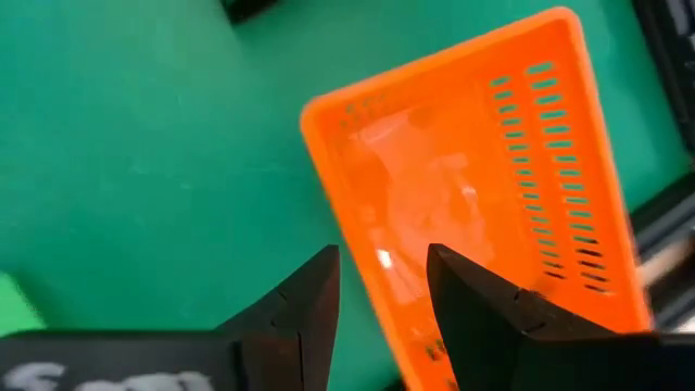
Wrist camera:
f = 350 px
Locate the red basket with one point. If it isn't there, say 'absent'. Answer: column 467, row 196
